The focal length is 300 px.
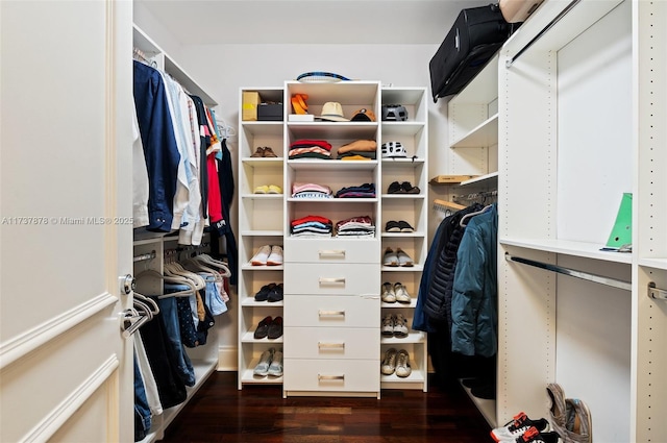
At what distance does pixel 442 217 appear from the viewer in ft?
7.16

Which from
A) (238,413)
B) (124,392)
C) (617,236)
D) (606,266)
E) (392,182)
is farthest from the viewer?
(392,182)

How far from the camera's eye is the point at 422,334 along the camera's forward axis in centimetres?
201

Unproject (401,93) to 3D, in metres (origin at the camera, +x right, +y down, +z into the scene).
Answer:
(0.46, -0.87, 2.05)

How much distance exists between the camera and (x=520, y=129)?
1.42 m

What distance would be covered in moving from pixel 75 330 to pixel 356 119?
176cm

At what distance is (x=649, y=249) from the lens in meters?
0.79

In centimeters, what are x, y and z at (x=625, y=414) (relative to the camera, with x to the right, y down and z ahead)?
(106, 70, 110)

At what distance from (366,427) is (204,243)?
61.2 inches

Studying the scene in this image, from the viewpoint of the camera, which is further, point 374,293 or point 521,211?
point 374,293

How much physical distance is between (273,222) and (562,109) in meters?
1.83

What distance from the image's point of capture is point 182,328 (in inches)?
62.7

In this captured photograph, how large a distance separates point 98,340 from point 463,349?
1.38 meters

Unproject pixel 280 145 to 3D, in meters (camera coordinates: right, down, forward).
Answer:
(-0.39, -0.57, 2.27)

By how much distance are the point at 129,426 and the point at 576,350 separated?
1.69 metres

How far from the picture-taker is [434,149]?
2.27 metres

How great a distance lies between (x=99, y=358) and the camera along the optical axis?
0.70 metres

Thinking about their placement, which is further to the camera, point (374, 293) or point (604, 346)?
point (374, 293)

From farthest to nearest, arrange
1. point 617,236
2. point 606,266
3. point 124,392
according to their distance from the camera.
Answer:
point 606,266 → point 617,236 → point 124,392

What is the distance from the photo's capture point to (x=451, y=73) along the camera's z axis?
1736mm

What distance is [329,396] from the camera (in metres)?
1.92

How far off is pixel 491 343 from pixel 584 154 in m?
0.92

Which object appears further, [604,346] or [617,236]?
[604,346]
